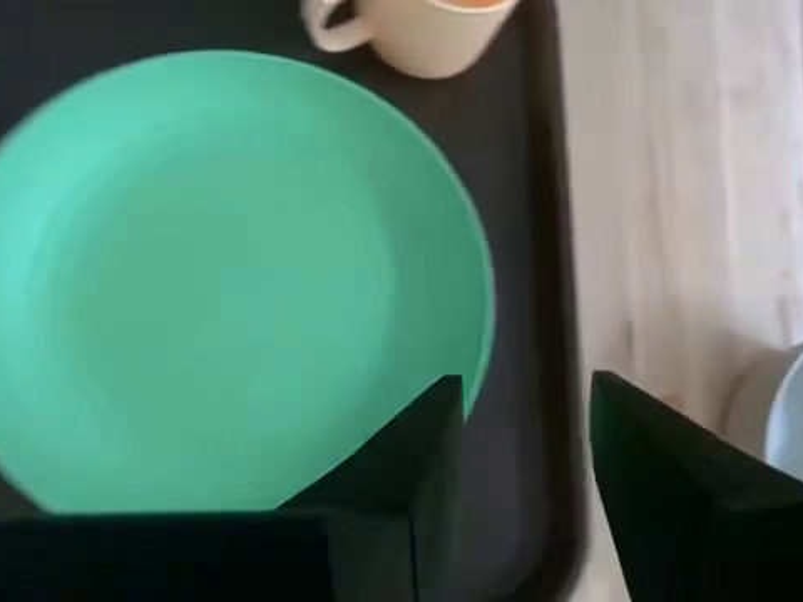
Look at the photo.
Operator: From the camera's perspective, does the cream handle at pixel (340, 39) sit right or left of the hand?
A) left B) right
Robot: A
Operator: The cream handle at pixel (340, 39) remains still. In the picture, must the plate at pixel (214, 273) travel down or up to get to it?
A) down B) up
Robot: B
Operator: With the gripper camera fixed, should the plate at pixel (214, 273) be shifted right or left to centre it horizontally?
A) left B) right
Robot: B
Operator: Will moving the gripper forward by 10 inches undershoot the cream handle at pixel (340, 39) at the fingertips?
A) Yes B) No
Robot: B
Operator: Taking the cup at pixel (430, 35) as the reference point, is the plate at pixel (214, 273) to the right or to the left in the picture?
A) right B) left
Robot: B
